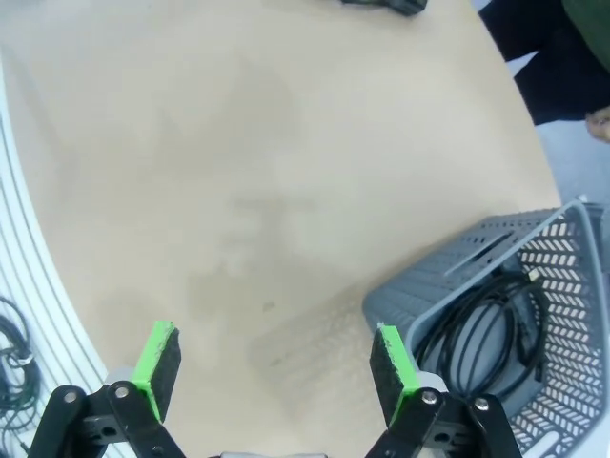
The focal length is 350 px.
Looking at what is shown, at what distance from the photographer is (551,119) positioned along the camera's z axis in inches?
26.39

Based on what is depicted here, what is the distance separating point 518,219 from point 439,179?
0.10 m

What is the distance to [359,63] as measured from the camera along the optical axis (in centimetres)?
33.9

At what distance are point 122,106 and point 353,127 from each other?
0.24 meters

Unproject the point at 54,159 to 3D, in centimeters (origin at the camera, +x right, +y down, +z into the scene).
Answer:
(-26.4, -8.0, 29.2)

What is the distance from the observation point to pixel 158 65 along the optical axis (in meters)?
0.31

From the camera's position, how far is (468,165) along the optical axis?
36.1 centimetres

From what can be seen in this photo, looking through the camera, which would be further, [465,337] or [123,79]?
[465,337]

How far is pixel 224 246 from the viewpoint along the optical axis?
1.061ft

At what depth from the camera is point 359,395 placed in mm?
348

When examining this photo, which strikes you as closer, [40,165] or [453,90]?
[40,165]

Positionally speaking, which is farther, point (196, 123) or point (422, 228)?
point (422, 228)

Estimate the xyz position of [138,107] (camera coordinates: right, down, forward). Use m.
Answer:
(-0.167, -0.129, 0.306)

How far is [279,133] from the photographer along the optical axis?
1.077 feet

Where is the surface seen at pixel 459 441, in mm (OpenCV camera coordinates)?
(45, 60, 81)

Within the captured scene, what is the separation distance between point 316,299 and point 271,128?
0.17m

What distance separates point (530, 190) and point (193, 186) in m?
0.40

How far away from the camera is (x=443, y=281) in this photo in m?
0.26

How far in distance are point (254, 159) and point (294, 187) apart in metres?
0.05

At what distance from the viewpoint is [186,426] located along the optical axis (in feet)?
1.05

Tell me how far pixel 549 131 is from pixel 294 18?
165.4cm
